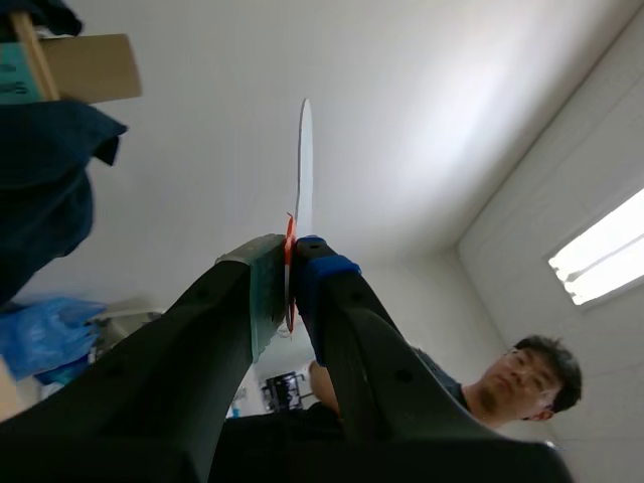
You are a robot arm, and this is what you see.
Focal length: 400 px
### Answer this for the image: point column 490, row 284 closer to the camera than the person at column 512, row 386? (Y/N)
N

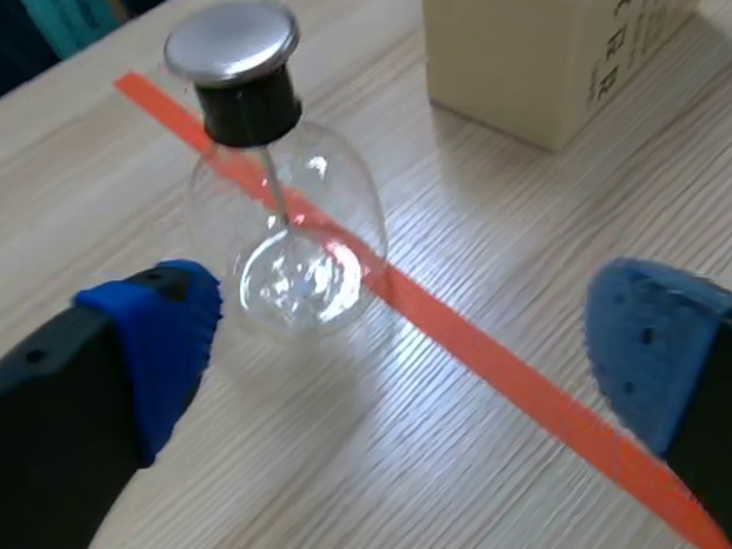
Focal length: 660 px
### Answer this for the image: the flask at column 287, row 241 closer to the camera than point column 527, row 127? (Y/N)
Y

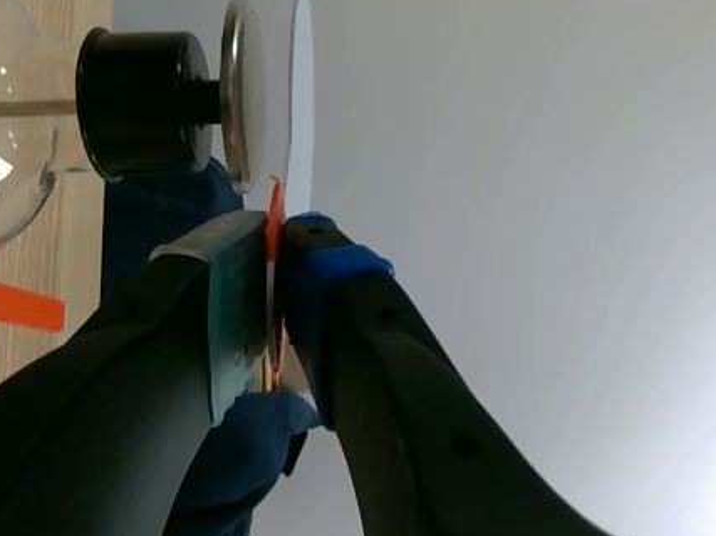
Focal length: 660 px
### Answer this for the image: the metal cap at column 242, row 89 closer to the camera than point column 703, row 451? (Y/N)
Y

